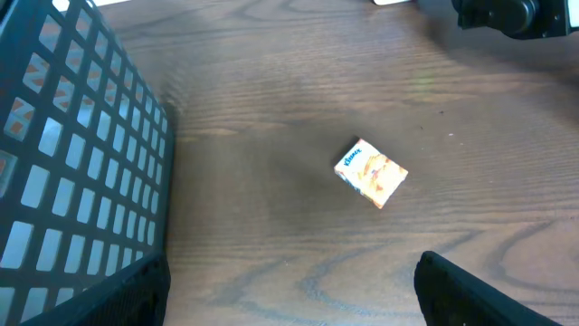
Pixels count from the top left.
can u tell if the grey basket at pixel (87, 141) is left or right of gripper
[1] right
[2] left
[2] left
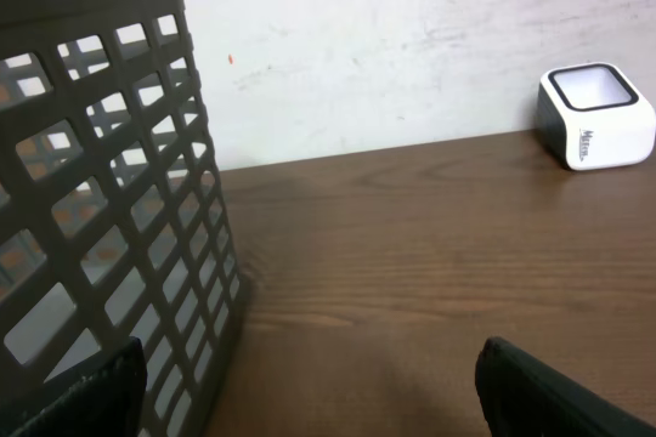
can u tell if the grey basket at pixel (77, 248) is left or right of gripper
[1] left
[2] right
[1] left
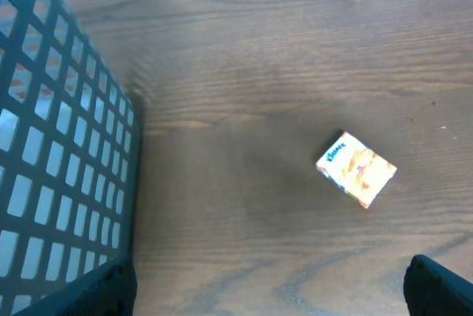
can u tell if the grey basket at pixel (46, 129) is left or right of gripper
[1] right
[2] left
[2] left
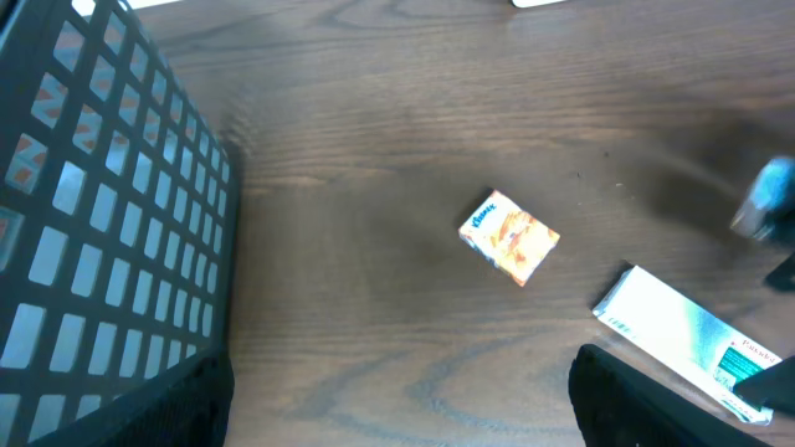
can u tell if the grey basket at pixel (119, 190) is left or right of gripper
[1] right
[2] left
[2] left
